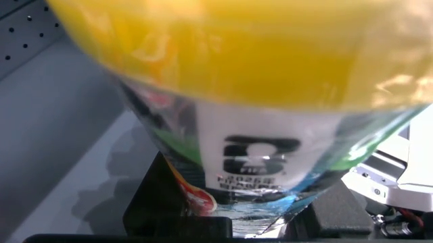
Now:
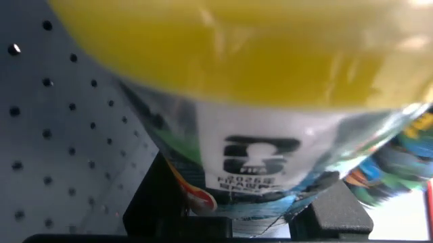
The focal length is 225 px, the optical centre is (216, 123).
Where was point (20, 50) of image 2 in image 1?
out of view
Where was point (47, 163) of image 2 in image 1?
out of view
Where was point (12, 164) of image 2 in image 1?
out of view
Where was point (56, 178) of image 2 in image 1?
out of view
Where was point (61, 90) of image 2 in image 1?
out of view
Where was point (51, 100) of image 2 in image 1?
out of view
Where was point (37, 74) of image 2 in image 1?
out of view
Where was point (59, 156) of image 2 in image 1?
out of view
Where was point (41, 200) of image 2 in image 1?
out of view
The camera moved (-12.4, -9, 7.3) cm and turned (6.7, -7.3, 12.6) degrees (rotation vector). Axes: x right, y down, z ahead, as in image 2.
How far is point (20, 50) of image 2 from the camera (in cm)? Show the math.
Match in image 1: out of view, so can't triangulate
Depth by eye: about 12.3 cm
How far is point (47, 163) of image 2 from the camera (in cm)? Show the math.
Match in image 1: out of view, so can't triangulate
Depth by eye: about 15.1 cm
